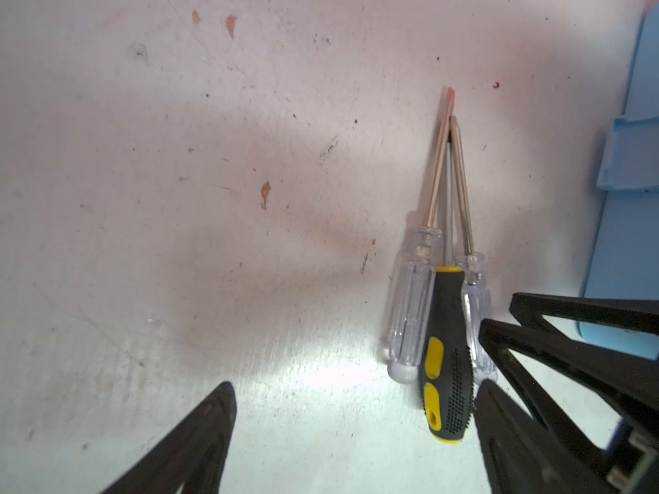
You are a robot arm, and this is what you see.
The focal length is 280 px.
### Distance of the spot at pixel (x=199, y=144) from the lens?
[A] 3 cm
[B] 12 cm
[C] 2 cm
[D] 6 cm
B

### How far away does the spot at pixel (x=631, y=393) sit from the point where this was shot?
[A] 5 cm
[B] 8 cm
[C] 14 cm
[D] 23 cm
B

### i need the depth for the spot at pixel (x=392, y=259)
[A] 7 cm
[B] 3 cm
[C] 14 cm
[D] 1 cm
C

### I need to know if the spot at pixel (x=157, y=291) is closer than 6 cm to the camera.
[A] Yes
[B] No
B

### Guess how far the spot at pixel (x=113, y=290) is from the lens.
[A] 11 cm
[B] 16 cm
A

